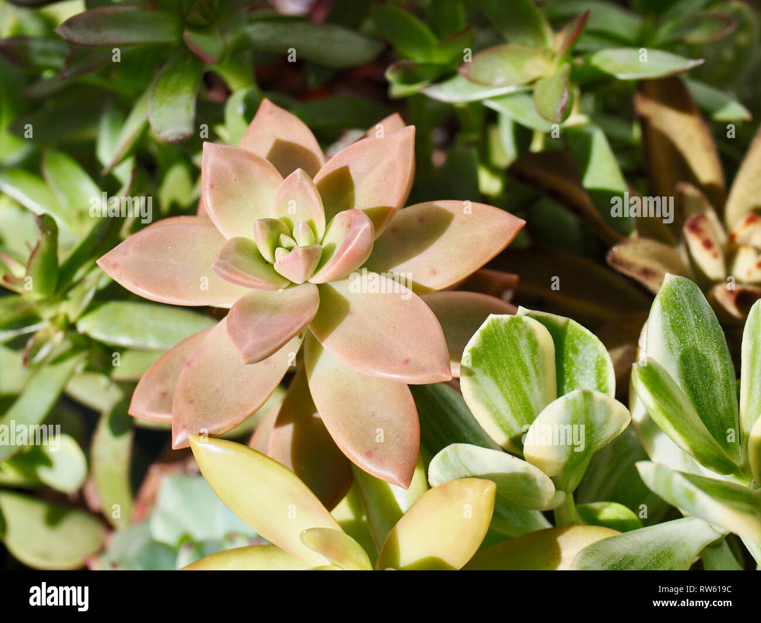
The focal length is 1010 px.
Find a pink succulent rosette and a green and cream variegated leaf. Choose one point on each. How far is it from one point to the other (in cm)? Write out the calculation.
Pink succulent rosette: at (317, 285), depth ~ 22.1 cm
Green and cream variegated leaf: at (696, 357), depth ~ 21.1 cm
Gap in the image plane ~ 8.2 cm
Depth gap = 22.1 - 21.1 = 1.0 cm
Distance = sqrt(gap in the image plane**2 + depth gap**2) = sqrt(8.2**2 + 1.0**2) = 8.3 cm
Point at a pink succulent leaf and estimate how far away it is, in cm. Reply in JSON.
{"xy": [365, 416], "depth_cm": 21.0}
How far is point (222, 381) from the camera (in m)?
0.213
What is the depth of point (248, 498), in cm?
21.0
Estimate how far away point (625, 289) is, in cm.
28.2
